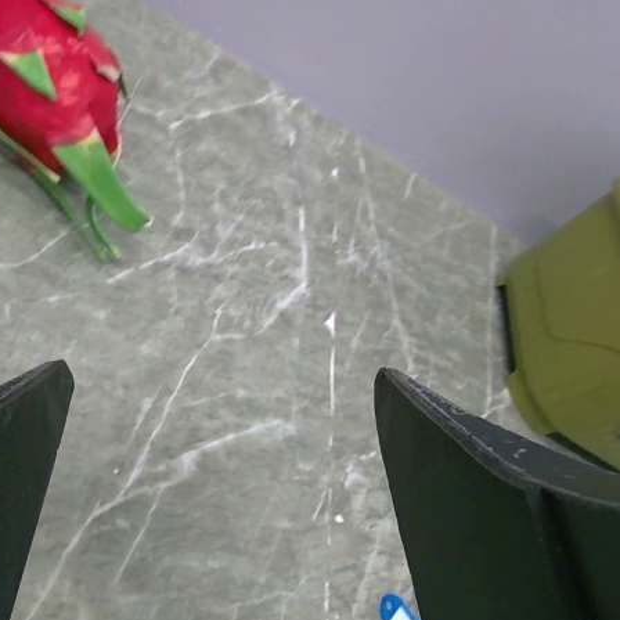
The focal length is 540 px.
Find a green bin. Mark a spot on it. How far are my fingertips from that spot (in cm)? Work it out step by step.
Where the fingertips would meet: pixel (220, 376), depth ≈ 14.9 cm
Green bin: pixel (595, 332), depth ≈ 48.7 cm
Ahead = object depth − fingertip depth = 48.7 − 14.9 = 33.8 cm
Right of the fingertips ≈ 32.8 cm
Down from the fingertips ≈ 0.1 cm
Total distance = √(ahead² + right² + down²) = √(33.8² + 32.8² + 0.1²) = 47.1 cm
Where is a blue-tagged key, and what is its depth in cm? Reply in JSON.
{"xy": [399, 619], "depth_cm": 36.4}
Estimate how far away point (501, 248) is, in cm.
70.9
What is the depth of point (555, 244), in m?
0.584
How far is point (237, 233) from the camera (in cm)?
45.9
